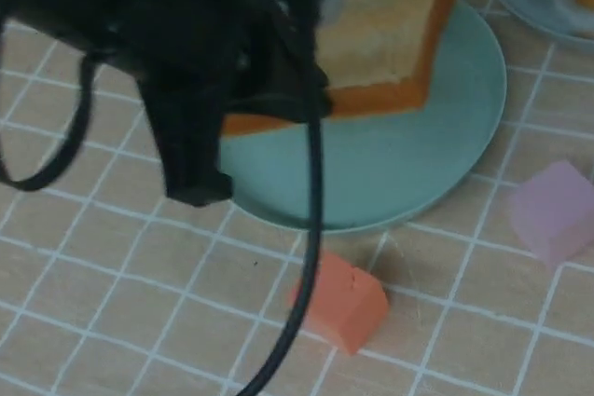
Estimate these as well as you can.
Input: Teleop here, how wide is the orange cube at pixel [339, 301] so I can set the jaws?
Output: 4.2 cm
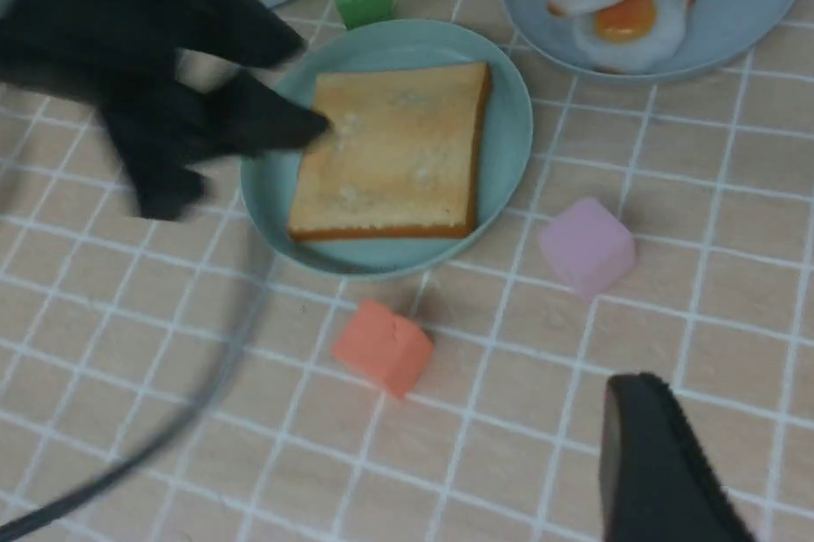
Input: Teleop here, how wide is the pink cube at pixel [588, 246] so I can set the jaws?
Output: 4.3 cm
